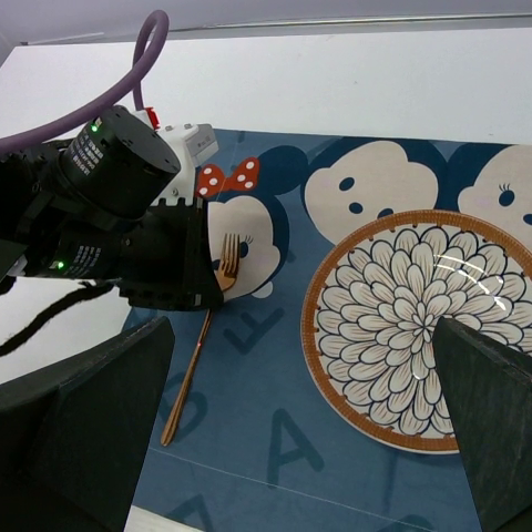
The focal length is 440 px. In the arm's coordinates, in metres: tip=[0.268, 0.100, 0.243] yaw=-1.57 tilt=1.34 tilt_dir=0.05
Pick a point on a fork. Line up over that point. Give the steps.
Fork: at (197, 355)
Spot straight below the gripper: (371, 417)
Offset right in the image ≈ -0.164 m
Offset up in the image ≈ 0.066 m
Image right, in the arm's axes = (cos(yaw), sin(yaw)) = (cos(-1.57), sin(-1.57)) = (0.001, -1.000)
Image up, in the arm's axes = (-sin(yaw), cos(yaw)) = (1.000, 0.001)
Move = offset right × image right + offset up × image up = -0.164 × (0.001, -1.000) + 0.066 × (1.000, 0.001) = (0.066, 0.164) m
Goal = tip + move = (0.268, 0.100) + (0.066, 0.164) = (0.334, 0.264) m
Length of the move = √(0.066² + 0.164²) = 0.177 m
Lined up before the move (within 0.02 m)? 0.177 ≥ 0.02, so no
